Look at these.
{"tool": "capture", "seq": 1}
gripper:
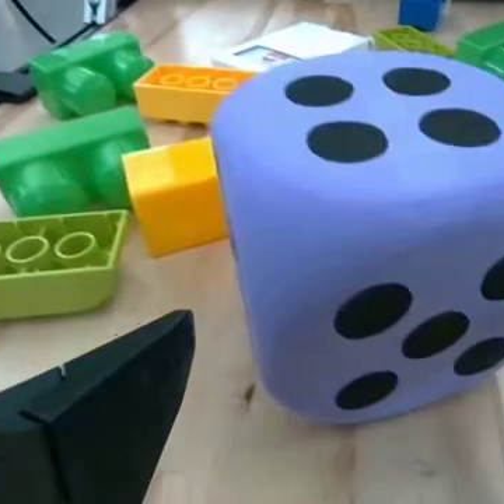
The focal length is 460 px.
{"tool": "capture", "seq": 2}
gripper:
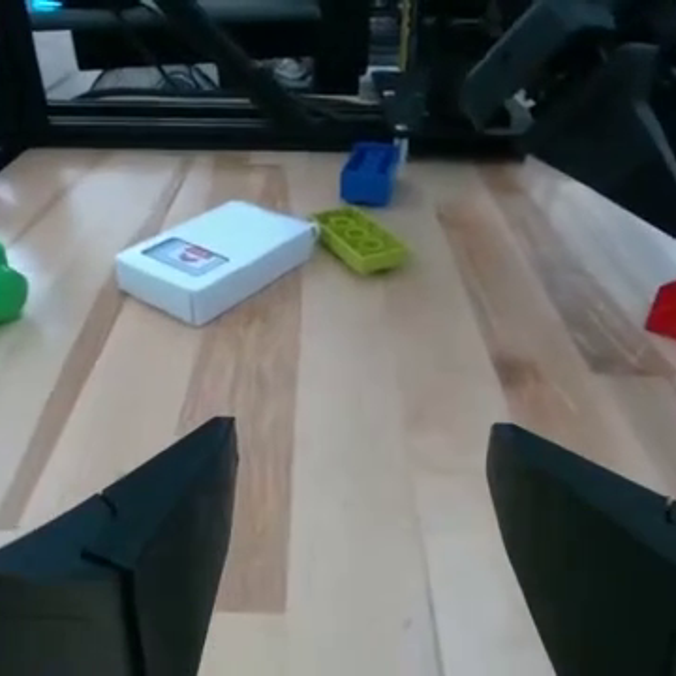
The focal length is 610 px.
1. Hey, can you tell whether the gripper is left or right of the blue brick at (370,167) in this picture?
Left
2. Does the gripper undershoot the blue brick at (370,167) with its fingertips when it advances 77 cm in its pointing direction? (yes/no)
No
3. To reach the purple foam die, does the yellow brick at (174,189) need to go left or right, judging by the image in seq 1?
Right
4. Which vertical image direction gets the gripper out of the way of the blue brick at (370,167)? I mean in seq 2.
Down
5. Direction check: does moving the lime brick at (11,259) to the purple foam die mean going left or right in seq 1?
Right
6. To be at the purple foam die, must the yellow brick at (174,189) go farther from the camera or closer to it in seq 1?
Closer
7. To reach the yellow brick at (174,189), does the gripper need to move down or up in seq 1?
Up
